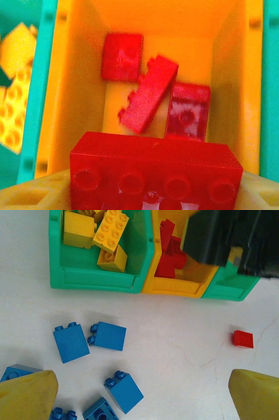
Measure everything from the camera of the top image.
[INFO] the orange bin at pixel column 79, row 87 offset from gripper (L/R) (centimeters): left: 5
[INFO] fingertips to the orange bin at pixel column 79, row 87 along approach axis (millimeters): 56
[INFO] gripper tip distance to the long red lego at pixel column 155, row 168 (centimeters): 3
